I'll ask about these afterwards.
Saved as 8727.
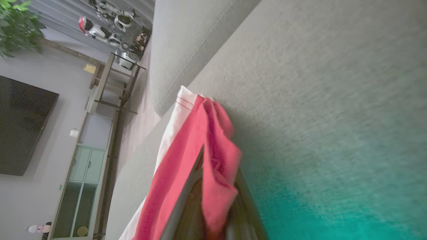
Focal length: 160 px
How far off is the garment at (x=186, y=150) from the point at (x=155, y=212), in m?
0.07 meters

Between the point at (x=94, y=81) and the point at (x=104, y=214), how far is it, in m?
1.89 meters

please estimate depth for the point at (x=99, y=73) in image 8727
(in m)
2.55 meters

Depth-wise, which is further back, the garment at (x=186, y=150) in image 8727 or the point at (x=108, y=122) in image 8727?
The point at (x=108, y=122) in image 8727

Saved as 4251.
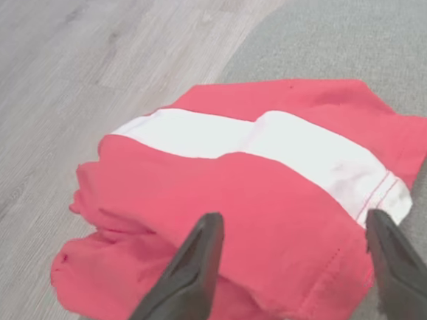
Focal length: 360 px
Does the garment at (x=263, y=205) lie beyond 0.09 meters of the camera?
Yes

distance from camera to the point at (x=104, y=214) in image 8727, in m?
1.94 meters

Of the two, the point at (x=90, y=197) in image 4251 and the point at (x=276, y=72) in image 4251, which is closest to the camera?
The point at (x=90, y=197) in image 4251

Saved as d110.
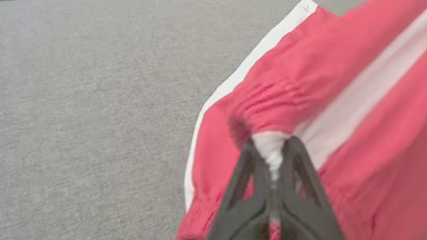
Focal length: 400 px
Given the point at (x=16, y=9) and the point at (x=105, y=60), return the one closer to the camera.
The point at (x=105, y=60)

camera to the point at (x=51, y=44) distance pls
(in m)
0.33 meters

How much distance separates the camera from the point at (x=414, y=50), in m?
0.13 meters

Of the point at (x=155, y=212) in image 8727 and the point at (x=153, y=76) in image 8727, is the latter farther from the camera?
Yes

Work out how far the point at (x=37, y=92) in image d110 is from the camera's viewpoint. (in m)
0.28 meters

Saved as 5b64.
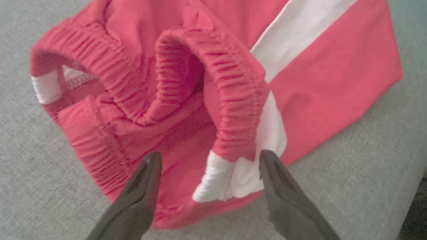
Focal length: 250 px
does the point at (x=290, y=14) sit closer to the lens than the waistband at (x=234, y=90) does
No

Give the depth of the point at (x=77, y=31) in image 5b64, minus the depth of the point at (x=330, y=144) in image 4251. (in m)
-0.06 meters

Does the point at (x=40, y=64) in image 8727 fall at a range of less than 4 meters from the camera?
Yes

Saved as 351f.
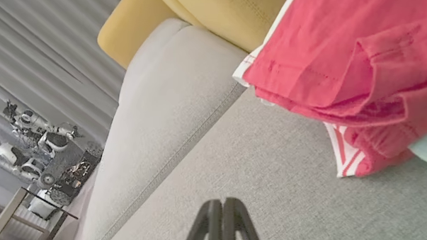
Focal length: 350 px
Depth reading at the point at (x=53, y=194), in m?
3.23 meters

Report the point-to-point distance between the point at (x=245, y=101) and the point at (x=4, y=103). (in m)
3.94 meters

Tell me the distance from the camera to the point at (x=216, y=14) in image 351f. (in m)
0.73 meters

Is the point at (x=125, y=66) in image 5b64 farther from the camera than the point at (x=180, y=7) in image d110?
No

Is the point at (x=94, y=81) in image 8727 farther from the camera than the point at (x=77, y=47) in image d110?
Yes

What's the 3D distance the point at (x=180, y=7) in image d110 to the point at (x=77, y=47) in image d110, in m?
0.11 meters

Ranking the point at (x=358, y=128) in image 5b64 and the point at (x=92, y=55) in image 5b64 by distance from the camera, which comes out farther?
The point at (x=358, y=128) in image 5b64

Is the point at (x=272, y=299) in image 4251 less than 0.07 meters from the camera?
No

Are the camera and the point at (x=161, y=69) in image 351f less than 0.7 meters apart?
No

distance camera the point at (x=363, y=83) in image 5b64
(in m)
0.17 meters

